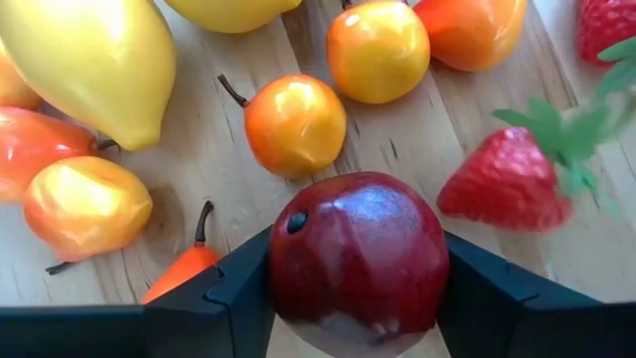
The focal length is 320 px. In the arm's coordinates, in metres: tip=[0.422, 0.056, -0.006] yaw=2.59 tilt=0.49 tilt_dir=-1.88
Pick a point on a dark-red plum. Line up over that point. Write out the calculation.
Dark-red plum: pixel (359, 261)
Spot straight below the gripper: (356, 234)
Error right in the image ≈ 0.002 m
Error up in the image ≈ -0.003 m
Image right, in the arm's axes = (cos(yaw), sin(yaw)) = (cos(2.59), sin(2.59)) = (-0.852, 0.524)
Image up, in the arm's axes = (-sin(yaw), cos(yaw)) = (-0.524, -0.852)
Move = error right × image right + error up × image up = 0.002 × (-0.852, 0.524) + (-0.003) × (-0.524, -0.852) = (0.000, 0.004) m
Goal = tip + move = (0.422, 0.056) + (0.000, 0.004) = (0.422, 0.060) m
Distance to move = √(0.000² + 0.004²) = 0.004 m
Lined up already (within 0.02 m)? 0.004 < 0.02, so yes
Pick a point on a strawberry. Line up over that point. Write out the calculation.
Strawberry: pixel (512, 184)
Spot straight below the gripper: (356, 234)
Error right in the image ≈ 0.044 m
Error up in the image ≈ 0.015 m
Image right, in the arm's axes = (cos(yaw), sin(yaw)) = (cos(2.59), sin(2.59)) = (-0.852, 0.524)
Image up, in the arm's axes = (-sin(yaw), cos(yaw)) = (-0.524, -0.852)
Move = error right × image right + error up × image up = 0.044 × (-0.852, 0.524) + 0.015 × (-0.524, -0.852) = (-0.045, 0.010) m
Goal = tip + move = (0.422, 0.056) + (-0.045, 0.010) = (0.377, 0.066) m
Distance to move = √((-0.045)² + 0.010²) = 0.046 m
Lined up already (within 0.02 m)? 0.046 ≥ 0.02, so no
